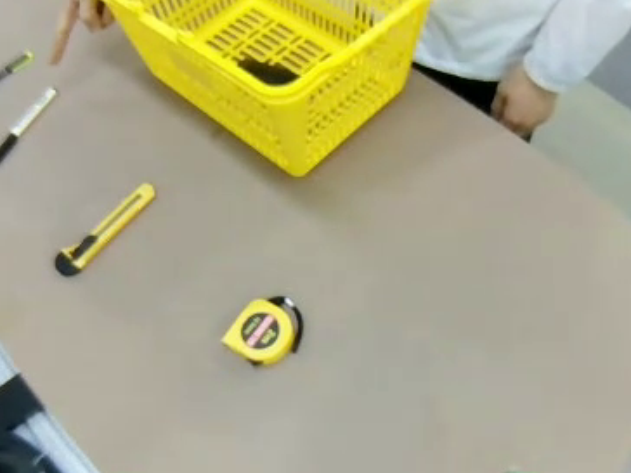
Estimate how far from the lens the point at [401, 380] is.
59.3 cm
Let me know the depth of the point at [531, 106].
77.5 cm
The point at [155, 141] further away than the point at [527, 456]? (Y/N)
Y
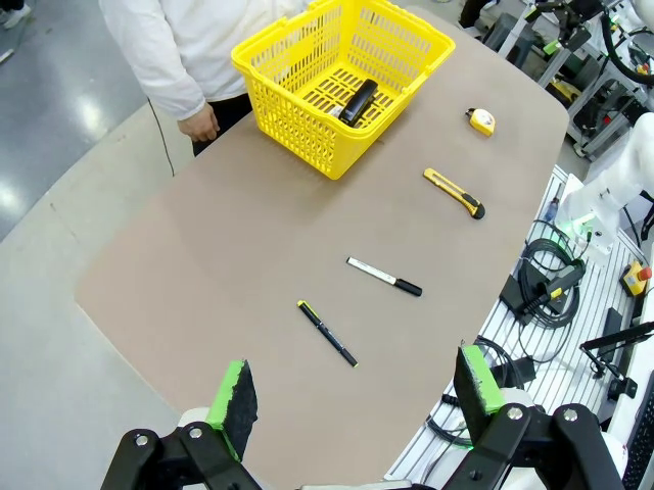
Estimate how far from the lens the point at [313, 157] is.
62.0 cm
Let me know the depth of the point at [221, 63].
67.6 cm
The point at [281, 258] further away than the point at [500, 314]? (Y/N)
N
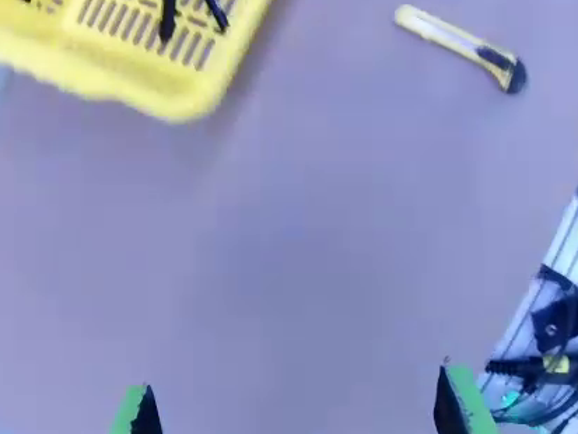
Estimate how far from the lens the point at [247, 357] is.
49.4 cm
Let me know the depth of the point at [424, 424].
49.9 cm
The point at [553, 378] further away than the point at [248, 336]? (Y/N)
Y
